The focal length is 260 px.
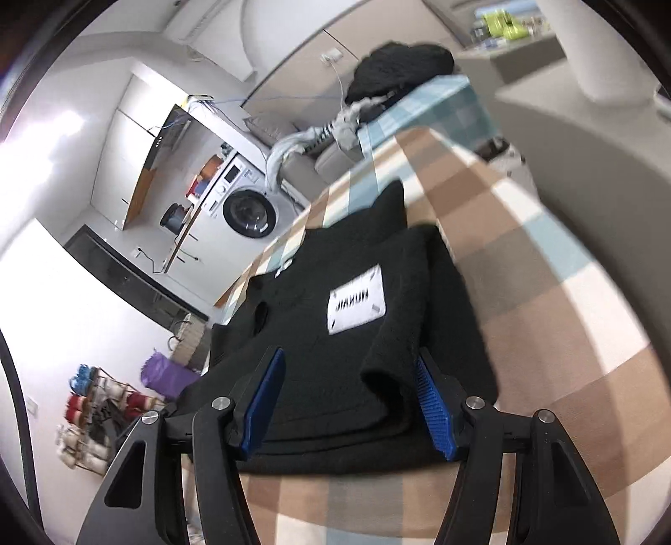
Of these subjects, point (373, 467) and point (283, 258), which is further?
point (283, 258)

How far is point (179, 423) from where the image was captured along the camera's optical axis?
0.220ft

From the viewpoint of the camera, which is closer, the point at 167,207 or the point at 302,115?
the point at 302,115

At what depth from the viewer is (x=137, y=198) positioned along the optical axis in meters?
2.46

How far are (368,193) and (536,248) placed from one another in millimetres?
320

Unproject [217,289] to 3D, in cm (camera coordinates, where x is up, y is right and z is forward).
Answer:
(-0.1, -166.4, 307.8)

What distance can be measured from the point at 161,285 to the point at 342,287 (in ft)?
11.67

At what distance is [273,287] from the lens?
44.2 centimetres

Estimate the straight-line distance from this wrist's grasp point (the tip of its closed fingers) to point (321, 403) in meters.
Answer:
0.07

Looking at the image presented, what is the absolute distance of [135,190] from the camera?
2.24 metres

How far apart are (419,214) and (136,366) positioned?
2.40m

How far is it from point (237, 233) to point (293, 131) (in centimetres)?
110.9

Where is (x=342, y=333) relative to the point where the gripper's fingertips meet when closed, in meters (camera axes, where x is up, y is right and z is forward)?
(0.001, -0.002, 0.071)

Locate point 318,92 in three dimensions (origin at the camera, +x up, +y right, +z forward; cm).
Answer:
(190.3, -24.6, 193.8)

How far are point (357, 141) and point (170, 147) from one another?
2.40 m

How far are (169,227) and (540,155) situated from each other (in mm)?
3338

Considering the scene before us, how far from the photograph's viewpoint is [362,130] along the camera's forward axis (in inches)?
53.07

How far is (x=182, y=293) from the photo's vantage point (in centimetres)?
306.3

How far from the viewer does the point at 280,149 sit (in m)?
1.64

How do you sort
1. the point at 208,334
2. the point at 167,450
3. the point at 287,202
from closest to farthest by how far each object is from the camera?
the point at 167,450
the point at 208,334
the point at 287,202

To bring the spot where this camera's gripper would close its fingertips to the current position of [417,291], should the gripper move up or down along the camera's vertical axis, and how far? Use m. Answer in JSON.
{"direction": "up", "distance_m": 0.035}

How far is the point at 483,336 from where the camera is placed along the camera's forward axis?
0.492 ft

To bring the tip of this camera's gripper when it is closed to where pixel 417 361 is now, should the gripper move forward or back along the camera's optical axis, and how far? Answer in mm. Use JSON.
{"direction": "back", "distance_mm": 23}

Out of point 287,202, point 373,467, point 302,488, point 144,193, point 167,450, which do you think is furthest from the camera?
point 144,193

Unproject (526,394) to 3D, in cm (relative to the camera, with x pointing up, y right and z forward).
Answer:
(-5.9, 10.2, 10.7)

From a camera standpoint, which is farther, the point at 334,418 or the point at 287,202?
the point at 287,202

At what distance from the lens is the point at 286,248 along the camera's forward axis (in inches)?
22.12
